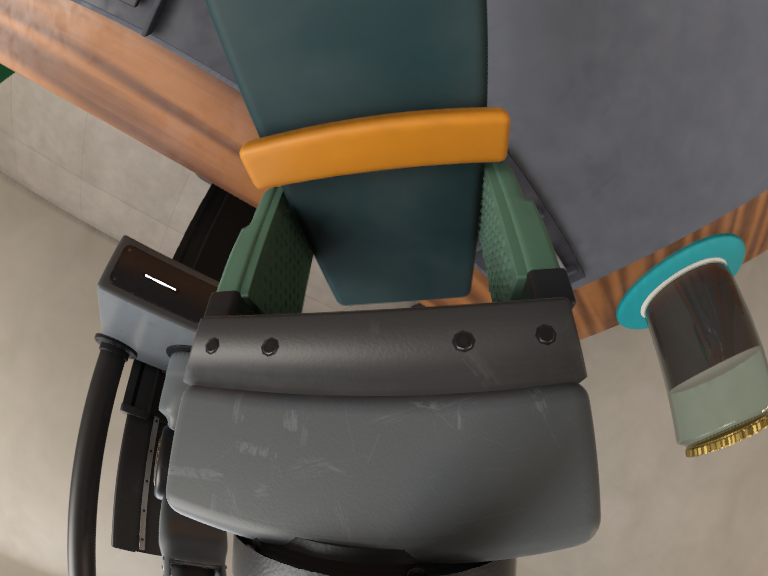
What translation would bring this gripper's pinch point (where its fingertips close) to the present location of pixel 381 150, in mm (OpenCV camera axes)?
(-2, -8, -39)

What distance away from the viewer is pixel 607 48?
6.59 inches

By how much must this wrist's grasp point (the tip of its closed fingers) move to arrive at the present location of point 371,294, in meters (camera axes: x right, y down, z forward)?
(-0.008, 0.036, 0.039)

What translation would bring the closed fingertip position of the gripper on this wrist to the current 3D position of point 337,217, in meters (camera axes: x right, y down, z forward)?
(-0.020, 0.006, -0.006)

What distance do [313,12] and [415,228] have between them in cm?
8.7

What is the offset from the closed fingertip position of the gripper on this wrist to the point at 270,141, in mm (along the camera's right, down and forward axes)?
(-36, -12, -41)

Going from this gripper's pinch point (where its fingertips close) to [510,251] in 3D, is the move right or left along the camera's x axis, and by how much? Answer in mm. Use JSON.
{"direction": "right", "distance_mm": 33}

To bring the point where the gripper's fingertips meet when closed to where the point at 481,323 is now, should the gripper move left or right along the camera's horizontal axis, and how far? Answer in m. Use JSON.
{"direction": "right", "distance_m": 0.019}

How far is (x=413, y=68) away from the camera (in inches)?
2.86

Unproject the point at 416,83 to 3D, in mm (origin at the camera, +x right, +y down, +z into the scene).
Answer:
(9, -57, 76)

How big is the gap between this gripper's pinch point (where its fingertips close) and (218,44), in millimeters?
214

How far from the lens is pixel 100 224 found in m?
1.334

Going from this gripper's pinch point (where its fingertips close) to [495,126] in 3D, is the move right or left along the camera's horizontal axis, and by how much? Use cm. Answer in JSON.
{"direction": "right", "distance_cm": 3.0}

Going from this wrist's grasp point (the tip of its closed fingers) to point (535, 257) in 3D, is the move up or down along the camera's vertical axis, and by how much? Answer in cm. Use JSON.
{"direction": "down", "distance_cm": 2.5}

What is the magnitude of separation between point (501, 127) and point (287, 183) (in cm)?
7.0

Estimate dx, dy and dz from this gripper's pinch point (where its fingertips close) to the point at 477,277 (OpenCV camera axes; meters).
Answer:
(0.140, 0.017, 0.342)

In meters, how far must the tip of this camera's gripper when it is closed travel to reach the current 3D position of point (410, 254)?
0.024

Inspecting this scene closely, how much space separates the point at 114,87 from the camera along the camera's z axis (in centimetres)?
19.8

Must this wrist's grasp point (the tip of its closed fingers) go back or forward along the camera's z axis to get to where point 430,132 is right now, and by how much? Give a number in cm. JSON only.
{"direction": "back", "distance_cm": 4.4}

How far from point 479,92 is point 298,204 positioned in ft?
0.246
